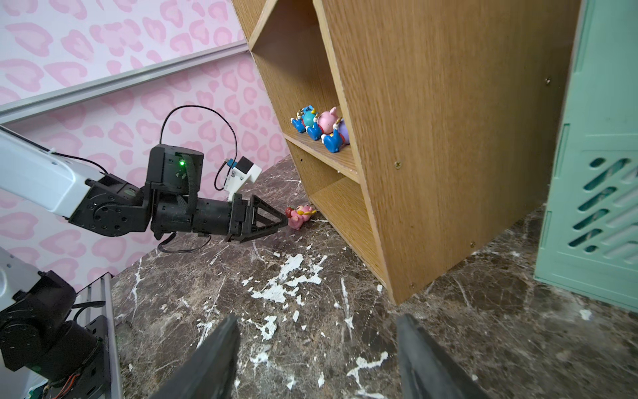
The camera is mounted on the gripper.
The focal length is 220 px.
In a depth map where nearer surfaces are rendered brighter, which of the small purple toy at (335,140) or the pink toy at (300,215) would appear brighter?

the small purple toy

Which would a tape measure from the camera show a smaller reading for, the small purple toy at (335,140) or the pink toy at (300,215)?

the small purple toy

